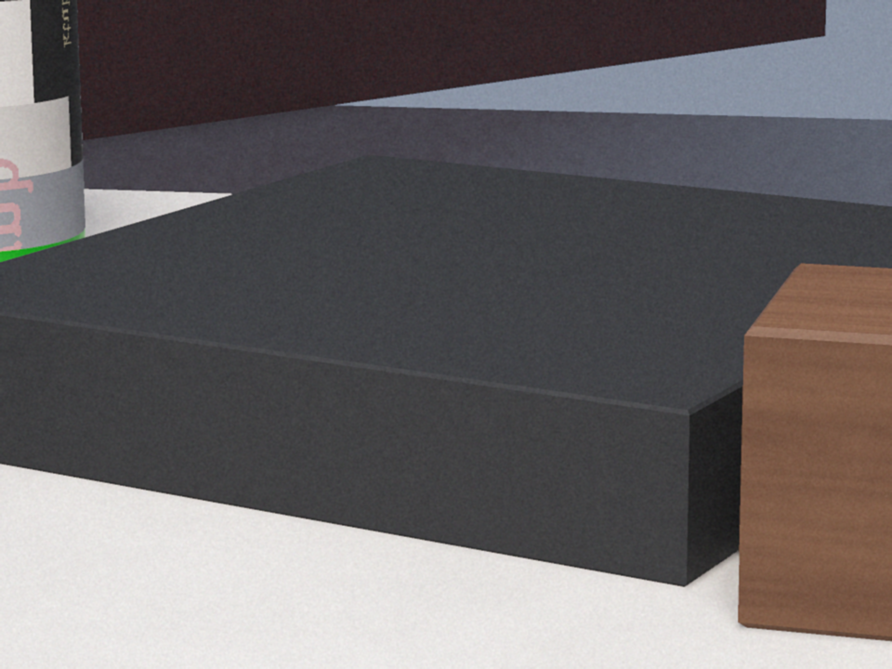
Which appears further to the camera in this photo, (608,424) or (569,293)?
(569,293)

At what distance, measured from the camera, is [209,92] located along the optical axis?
5166 mm

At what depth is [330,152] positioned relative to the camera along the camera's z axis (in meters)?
4.846

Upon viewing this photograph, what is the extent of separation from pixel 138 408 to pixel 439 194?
0.168 m

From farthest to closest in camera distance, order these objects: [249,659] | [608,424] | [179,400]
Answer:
[179,400], [608,424], [249,659]

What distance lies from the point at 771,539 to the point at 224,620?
0.104 meters

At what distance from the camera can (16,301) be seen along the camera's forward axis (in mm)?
603

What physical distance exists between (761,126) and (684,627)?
4.660 m

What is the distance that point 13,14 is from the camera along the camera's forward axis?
74.2 cm

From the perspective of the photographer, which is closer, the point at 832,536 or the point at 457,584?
the point at 832,536

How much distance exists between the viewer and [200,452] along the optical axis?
1.879ft

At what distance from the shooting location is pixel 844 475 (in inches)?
19.07

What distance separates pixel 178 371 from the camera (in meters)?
0.571

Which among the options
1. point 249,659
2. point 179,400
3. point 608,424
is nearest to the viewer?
point 249,659

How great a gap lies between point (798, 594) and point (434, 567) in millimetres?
79

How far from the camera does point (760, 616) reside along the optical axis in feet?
1.625

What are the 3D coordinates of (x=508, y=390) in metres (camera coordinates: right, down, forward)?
(0.012, 0.011, 0.530)

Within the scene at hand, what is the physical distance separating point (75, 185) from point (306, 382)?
0.238 m

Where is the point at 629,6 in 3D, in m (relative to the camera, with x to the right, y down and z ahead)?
(0.406, -0.725, 5.901)

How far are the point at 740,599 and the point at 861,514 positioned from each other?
0.029 meters

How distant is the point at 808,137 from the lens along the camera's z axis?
4.988m

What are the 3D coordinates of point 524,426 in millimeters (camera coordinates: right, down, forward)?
(16, 18, 530)
